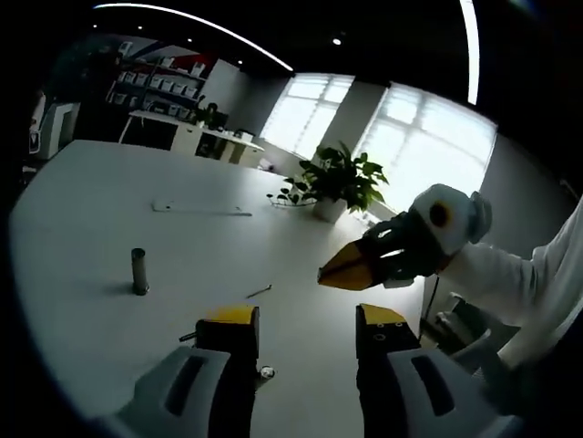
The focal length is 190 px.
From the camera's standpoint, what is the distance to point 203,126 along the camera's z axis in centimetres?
270.7

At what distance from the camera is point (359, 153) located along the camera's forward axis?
2.62 metres

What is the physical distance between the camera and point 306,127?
10.815 feet

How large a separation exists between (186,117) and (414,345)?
550.5cm

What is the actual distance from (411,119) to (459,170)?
96.9 centimetres

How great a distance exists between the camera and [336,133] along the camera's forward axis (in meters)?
2.76

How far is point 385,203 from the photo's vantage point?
2.39 metres

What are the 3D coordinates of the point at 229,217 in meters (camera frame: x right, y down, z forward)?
(-0.197, -0.014, 0.484)

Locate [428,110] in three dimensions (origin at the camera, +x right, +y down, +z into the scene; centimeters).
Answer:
(175.2, -156.9, 195.7)

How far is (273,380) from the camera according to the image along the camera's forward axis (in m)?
0.17

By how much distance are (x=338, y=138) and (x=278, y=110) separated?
194.9cm

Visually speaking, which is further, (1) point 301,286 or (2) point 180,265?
(1) point 301,286

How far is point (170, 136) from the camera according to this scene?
2169mm

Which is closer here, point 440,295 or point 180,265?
point 180,265

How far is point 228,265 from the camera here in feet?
1.07

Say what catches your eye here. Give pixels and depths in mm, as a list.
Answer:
- spare cotter pin (258, 292): 305 mm

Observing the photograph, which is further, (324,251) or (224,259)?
(324,251)

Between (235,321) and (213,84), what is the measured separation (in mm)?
5672
